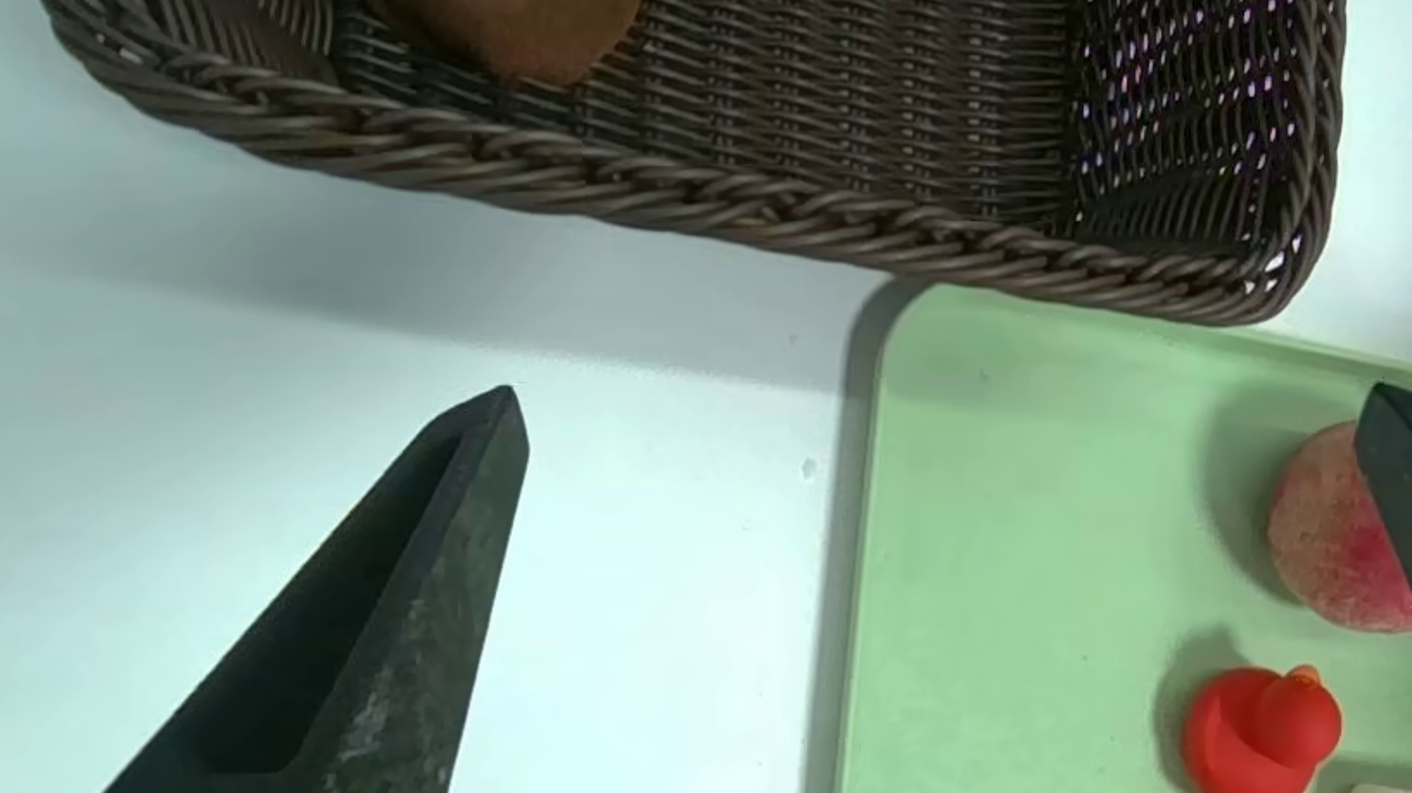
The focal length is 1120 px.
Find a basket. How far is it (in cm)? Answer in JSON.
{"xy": [970, 73], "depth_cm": 37.2}
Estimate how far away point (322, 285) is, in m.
0.319
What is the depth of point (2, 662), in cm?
28.3
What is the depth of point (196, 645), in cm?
29.6
